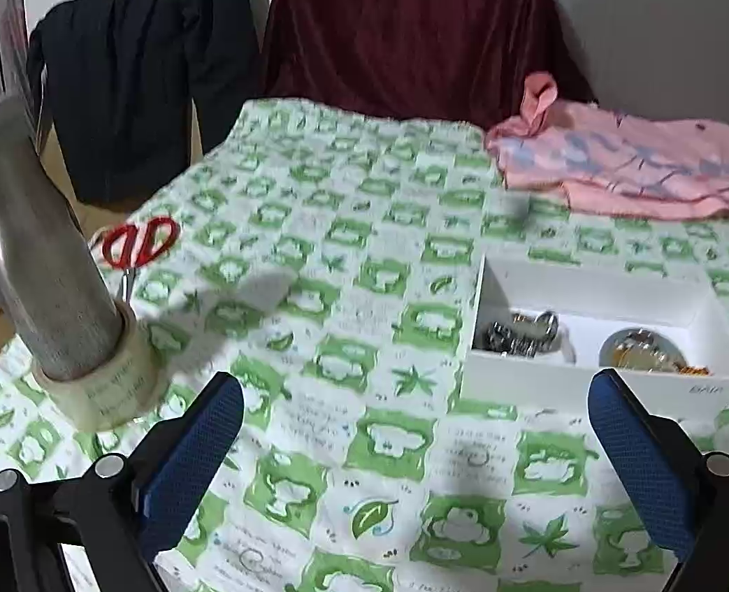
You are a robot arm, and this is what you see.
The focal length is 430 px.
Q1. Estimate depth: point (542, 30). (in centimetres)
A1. Around 48.9 centimetres.

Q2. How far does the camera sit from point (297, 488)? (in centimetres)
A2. About 21.8 centimetres from the camera.

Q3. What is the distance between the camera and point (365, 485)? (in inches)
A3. I'd say 8.6 inches.

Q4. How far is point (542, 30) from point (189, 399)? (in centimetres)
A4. Somewhere around 61.7 centimetres.

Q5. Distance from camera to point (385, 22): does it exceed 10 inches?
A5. yep

